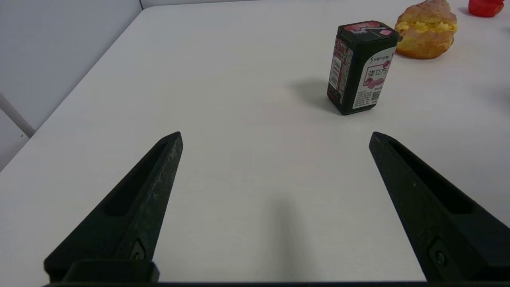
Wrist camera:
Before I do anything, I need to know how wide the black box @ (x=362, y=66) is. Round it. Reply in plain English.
About 5 centimeters across.
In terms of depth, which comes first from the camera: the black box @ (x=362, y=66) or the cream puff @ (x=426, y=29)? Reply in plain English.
The closer one is the black box.
